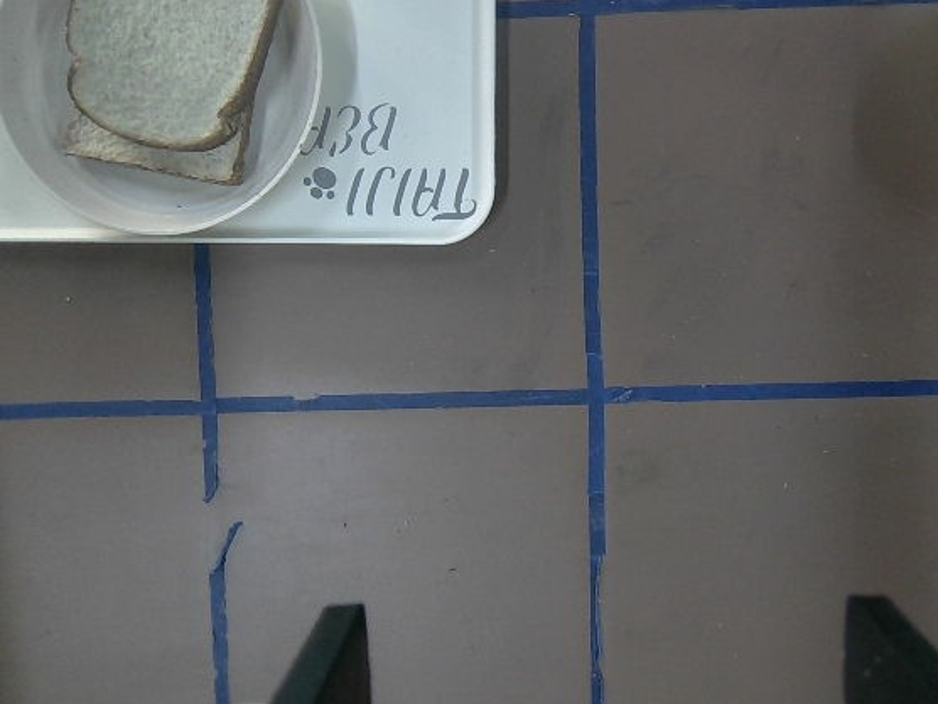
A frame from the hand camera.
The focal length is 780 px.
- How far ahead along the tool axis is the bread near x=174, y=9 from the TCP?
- 11.9 inches.
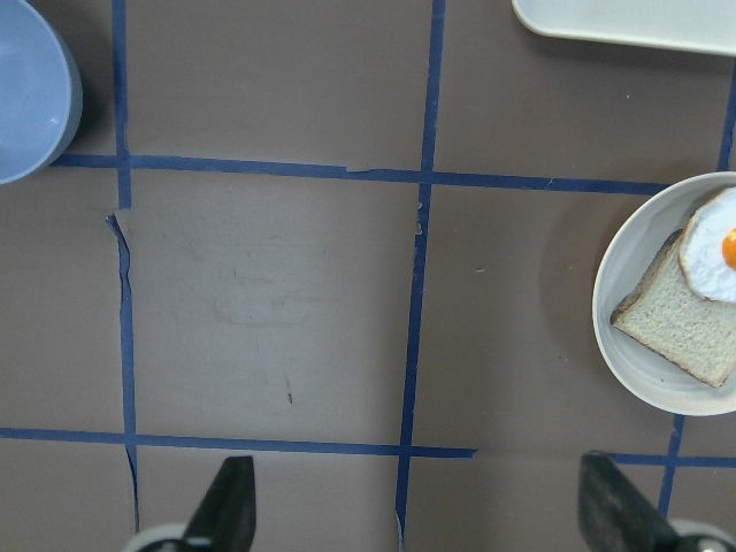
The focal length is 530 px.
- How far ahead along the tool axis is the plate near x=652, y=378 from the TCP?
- 11.5 inches.
